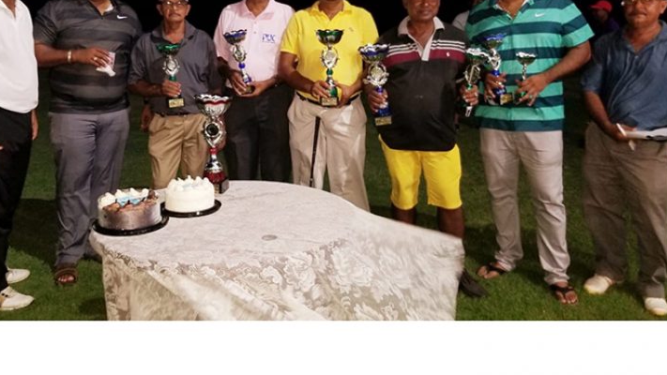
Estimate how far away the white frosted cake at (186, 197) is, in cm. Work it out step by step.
Opposite edges: (164, 194), (215, 194)
Actual size ≈ 25.9 cm
Apparent size = 215 − 164 = 51 px
Focal length ≈ 610 px
Depth = focal length × actual size ÷ apparent size = 610 × 25.9 ÷ 51 = 309.8 cm
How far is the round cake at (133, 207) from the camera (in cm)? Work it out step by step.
Opposite edges: (97, 211), (161, 208)
Actual size ≈ 30.0 cm
Apparent size = √((161 − 97)² + (211 − 208)²) = 64 px
Depth = focal length × actual size ÷ apparent size = 610 × 30.0 ÷ 64 = 285.9 cm
